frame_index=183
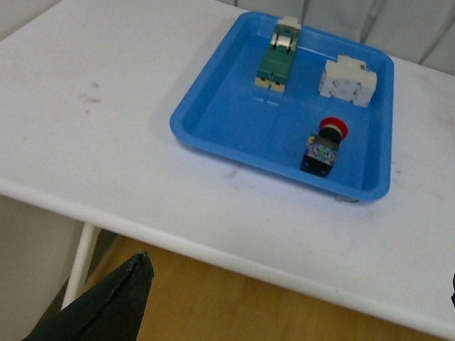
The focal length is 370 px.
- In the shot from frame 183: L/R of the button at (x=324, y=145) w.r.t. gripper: right
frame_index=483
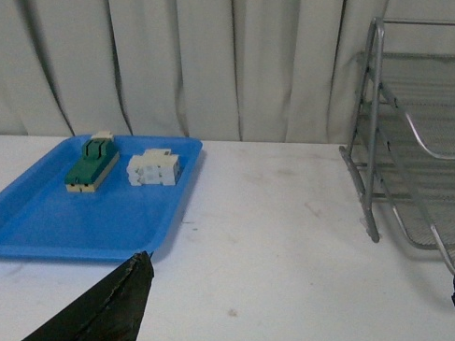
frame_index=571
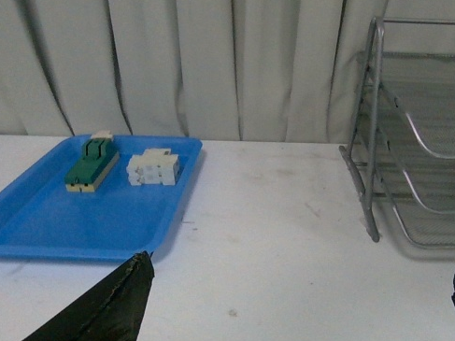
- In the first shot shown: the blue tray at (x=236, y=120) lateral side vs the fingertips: left
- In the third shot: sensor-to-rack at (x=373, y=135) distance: 0.50m
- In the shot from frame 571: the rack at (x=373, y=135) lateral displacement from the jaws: 0.14m right
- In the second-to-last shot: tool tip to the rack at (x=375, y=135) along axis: 0.39m
